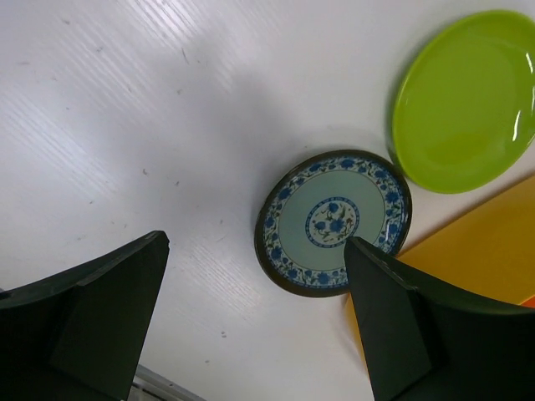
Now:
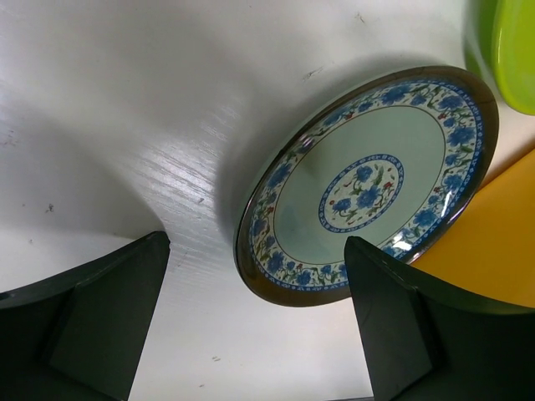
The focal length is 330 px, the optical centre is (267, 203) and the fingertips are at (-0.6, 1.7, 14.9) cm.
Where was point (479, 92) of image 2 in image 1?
[393, 170]
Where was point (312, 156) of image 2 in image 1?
[303, 188]
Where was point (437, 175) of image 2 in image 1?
[382, 222]
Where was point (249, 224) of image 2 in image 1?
[264, 216]
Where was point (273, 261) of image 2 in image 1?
[275, 251]
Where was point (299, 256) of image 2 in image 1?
[291, 255]
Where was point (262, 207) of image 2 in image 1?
[273, 210]
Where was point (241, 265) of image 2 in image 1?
[256, 243]
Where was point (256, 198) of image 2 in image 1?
[270, 201]
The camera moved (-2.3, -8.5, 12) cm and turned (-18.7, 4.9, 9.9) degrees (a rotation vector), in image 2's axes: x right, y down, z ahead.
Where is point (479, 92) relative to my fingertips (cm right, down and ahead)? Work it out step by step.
Match in image 1: (393, 170)
Lens distortion: small
With the camera's turn undone = (393, 170) rotated by (18.7, -4.9, -9.9) degrees = (355, 35)
Parallax in x = 355 - 479 = -124 px
Pixels from centre = 355 - 267 = 88 px
Depth = (focal length × move right - pixels from centre × move ahead) / parallax = (330 × (-2.3) - 88 × 12) / (-124) = (-759 - 1056) / (-124) = -1815 / (-124) = 14.6 cm
Right of the camera ≈ 9.5 cm
Down from the camera ≈ -5.0 cm
From the fingertips = (right, down, depth) - fingertips = (9.5, -5.0, 14.6) - (-0.6, 1.7, 14.9) = (10.1, -6.7, -0.3) cm
Between the fingers? no
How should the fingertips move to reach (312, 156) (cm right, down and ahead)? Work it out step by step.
Match in image 1: (303, 188)
Lens distortion: small
With the camera's turn undone = (303, 188) rotated by (18.7, -4.9, -9.9) degrees = (263, 71)
Parallax in y = 71 - 156 = -85 px
Pixels from centre = 71 - 203 = -132 px
Depth = (focal length × move down - pixels from centre × move ahead) / parallax = (330 × (-8.5) - (-132) × 12) / (-85) = (-2805 - (-1584)) / (-85) = -1221 / (-85) = 14.4 cm
Right of the camera = (x - centre x) × depth / focal length = (312 - 267) × 14.4 / 330 = 2.0 cm
Down from the camera = (y - centre y) × depth / focal length = (156 - 203) × 14.4 / 330 = -2.1 cm
From the fingertips = (right, down, depth) - fingertips = (2.0, -2.1, 14.4) - (-0.6, 1.7, 14.9) = (2.6, -3.8, -0.5) cm
Between the fingers? no
